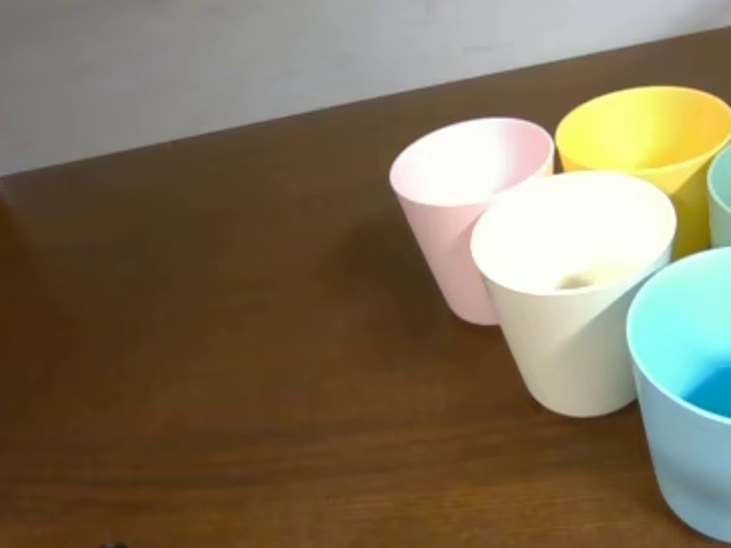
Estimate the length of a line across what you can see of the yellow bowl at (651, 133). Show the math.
Real size ≈ 7.0 cm
Edge pixels: (558, 144), (705, 177)
Size in pixels = √((705 - 558)² + (177 - 144)²) = 151 px
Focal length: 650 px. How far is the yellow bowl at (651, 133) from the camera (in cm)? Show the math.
Depth = focal length × real size / size in pixels = 650 × 7.0 / 151 = 30.1 cm
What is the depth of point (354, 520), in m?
0.275
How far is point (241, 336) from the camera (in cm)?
38.5
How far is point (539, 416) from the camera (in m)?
0.293
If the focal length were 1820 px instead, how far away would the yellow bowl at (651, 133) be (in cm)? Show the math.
Depth = focal length × real size / size in pixels = 1820 × 7.0 / 151 = 84.4 cm
